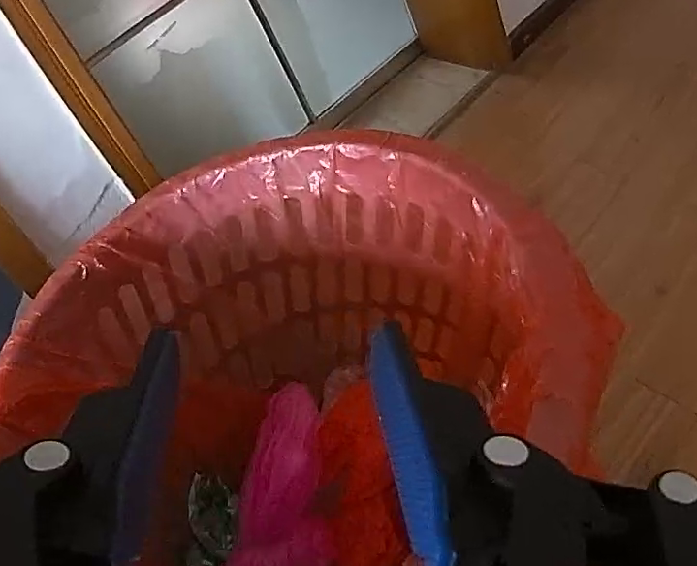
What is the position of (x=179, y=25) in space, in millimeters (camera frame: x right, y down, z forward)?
(-378, -579, 1227)

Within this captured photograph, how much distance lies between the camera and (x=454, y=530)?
7.2cm

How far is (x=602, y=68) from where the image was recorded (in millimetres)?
1408

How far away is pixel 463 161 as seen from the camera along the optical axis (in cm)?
25.6

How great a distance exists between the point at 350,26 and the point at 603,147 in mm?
753

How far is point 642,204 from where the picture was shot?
43.81 inches

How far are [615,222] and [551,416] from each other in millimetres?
1063

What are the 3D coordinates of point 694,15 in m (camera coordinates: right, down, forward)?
(1.041, -0.722, 1.407)

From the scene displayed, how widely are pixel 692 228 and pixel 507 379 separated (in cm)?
104.6

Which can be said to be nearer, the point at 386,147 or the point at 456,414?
the point at 456,414

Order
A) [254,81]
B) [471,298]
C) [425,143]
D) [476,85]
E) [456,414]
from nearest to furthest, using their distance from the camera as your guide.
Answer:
[456,414]
[425,143]
[471,298]
[254,81]
[476,85]

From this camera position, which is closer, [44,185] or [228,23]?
[44,185]

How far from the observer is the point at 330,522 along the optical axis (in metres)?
0.316

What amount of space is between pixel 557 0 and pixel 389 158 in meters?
1.644

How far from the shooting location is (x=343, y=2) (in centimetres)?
147.6

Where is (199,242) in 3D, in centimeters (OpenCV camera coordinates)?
(-8.8, -2.3, 34.7)

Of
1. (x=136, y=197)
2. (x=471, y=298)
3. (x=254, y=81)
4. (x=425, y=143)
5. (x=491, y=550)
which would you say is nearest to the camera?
(x=491, y=550)

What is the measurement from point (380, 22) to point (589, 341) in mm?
1587

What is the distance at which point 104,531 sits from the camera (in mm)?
66

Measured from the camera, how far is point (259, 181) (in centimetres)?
32.5

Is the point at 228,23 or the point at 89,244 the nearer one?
the point at 89,244

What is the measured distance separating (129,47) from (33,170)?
43.8 cm

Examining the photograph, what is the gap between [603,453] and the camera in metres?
0.855
